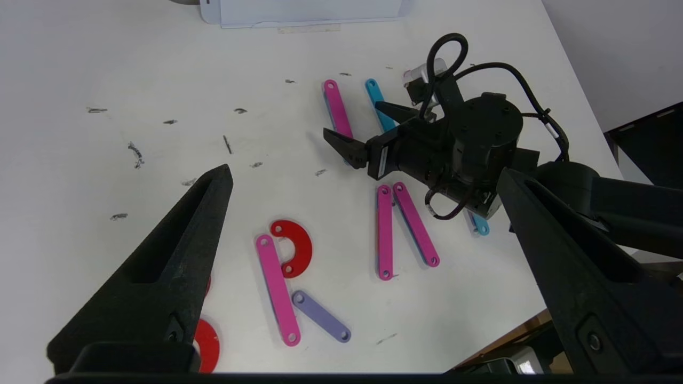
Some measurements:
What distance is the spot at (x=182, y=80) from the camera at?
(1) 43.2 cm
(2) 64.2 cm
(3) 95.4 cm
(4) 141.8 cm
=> (1)
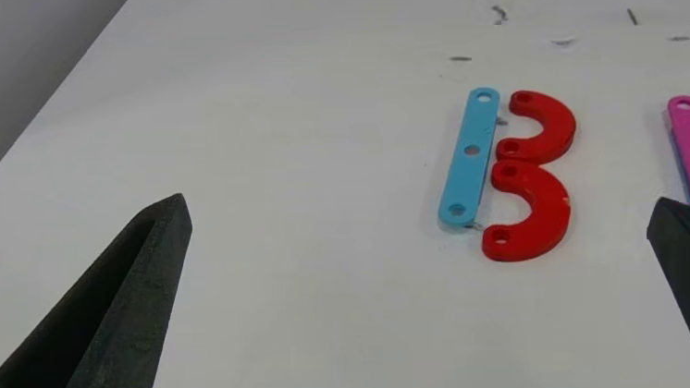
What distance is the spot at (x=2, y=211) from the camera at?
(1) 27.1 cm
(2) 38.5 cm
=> (2)
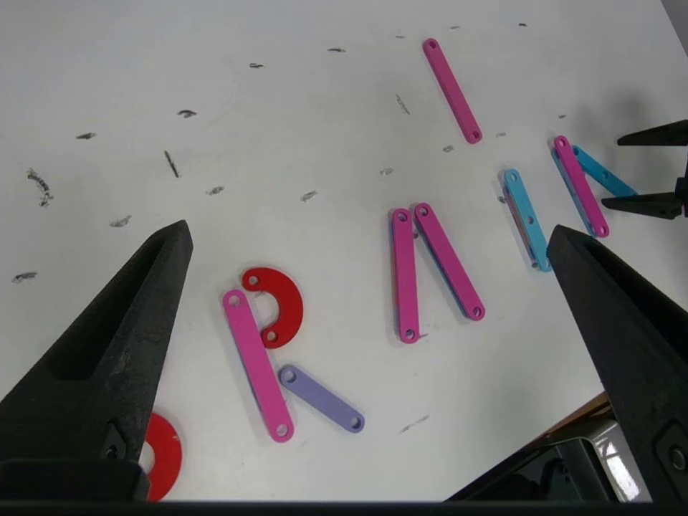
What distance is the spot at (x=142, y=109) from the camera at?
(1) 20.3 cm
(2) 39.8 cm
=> (2)
